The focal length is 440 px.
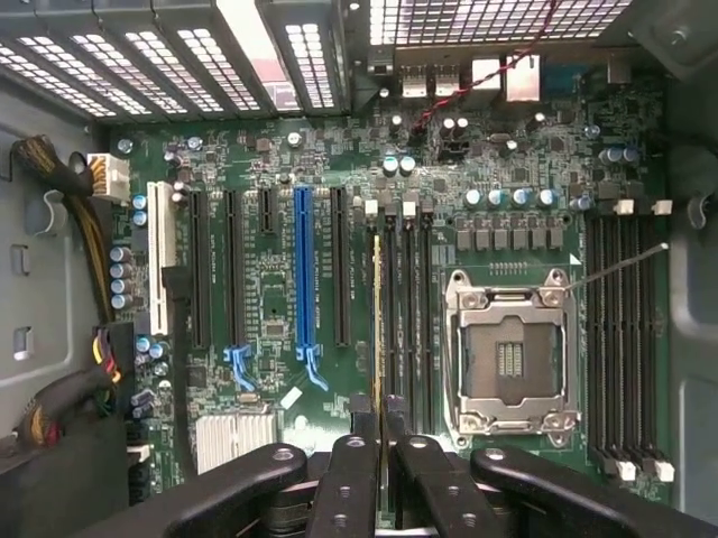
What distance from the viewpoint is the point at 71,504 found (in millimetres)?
193

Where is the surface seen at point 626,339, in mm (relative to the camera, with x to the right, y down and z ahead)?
(152, 36, 247)

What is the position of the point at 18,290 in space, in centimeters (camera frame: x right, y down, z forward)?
(-15.6, 0.8, 20.1)

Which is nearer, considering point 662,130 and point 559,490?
point 559,490

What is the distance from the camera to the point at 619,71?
0.229 metres

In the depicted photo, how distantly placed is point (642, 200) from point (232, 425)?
0.848 feet

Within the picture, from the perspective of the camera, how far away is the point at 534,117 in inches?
9.53

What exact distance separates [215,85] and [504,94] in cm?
14.5

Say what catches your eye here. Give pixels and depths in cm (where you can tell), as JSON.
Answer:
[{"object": "motherboard", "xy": [281, 313], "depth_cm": 25.8}, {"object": "ram", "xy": [377, 325]}, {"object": "empty CPU socket", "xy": [511, 352], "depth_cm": 25.1}]

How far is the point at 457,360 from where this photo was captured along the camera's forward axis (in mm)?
252

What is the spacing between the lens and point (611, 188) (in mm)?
246

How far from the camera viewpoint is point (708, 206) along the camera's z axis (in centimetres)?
22.4

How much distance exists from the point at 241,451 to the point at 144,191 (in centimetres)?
16.2

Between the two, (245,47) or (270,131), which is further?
(270,131)

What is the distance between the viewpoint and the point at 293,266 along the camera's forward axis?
258mm

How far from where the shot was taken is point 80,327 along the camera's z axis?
242 mm

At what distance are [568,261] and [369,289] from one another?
0.377 feet

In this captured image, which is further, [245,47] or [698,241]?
[698,241]
